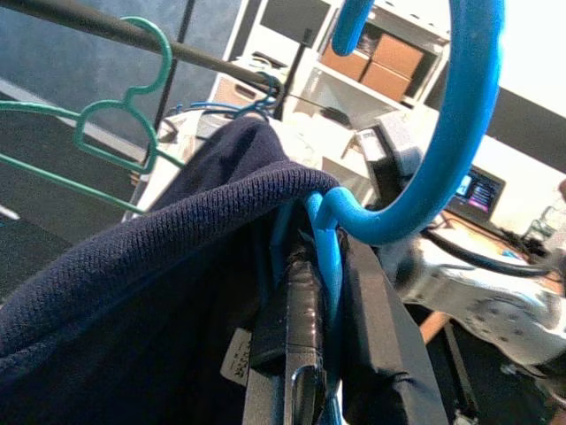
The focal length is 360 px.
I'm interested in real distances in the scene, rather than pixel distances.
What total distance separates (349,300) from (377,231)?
0.016m

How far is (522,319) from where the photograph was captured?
26.6 centimetres

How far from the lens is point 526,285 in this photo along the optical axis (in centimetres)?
26.6

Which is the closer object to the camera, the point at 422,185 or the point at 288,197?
the point at 422,185

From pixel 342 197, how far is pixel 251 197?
0.023 m

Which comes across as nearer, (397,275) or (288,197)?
(288,197)

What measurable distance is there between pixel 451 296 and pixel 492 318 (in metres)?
0.035

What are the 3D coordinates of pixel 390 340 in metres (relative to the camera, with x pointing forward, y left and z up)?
(0.063, -0.018, -0.022)

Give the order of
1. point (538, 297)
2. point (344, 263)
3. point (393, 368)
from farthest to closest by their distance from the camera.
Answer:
point (538, 297), point (344, 263), point (393, 368)

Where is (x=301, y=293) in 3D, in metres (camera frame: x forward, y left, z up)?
(0.070, -0.003, -0.016)

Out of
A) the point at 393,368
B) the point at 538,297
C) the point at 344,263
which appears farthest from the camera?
the point at 538,297

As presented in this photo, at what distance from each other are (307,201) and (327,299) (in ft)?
0.082

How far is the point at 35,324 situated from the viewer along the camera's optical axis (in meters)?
0.081

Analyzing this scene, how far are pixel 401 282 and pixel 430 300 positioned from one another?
0.028 metres

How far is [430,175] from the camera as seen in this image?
0.061 meters

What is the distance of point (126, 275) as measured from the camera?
0.082 m

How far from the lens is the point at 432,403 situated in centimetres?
5.6

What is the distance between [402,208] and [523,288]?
0.844ft

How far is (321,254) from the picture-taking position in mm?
79

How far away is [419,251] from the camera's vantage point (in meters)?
0.266

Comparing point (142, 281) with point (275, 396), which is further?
point (142, 281)

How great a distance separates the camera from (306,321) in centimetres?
6.6

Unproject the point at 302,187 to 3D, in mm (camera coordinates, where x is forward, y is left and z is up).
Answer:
(88, -4, 6)
